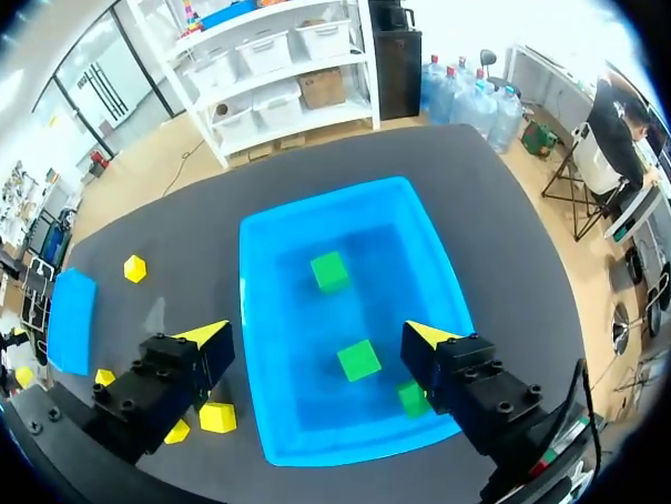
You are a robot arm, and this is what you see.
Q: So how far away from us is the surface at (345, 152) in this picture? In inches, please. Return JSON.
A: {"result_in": 13.4}
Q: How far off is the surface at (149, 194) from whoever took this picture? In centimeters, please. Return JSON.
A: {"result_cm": 161.3}
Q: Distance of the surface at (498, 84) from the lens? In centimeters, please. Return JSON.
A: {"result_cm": 94.9}
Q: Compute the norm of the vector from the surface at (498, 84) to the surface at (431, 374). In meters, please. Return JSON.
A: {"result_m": 1.764}
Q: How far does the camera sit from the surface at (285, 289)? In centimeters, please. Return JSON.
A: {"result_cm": 25.1}
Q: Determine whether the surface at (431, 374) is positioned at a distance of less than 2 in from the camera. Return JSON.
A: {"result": false}
